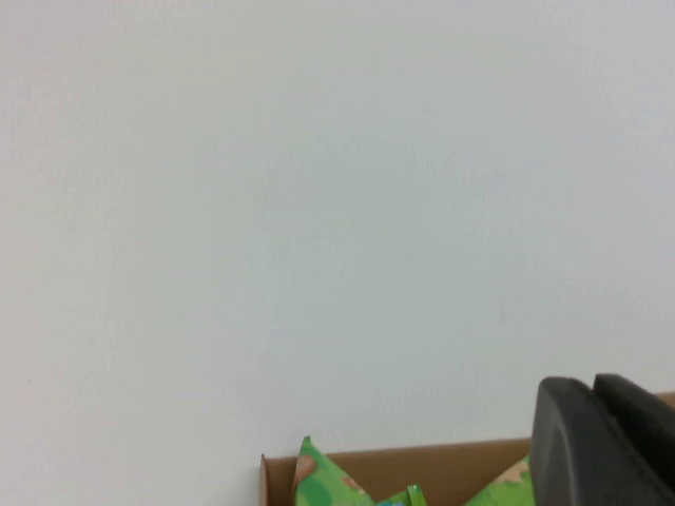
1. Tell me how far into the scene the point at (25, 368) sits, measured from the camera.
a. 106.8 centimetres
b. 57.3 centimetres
b
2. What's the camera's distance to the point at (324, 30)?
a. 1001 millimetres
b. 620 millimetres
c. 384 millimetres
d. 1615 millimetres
b
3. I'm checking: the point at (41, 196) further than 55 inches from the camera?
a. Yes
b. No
b
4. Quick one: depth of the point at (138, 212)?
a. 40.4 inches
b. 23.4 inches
b
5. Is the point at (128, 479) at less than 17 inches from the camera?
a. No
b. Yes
a
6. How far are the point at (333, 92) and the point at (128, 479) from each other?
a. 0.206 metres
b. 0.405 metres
b
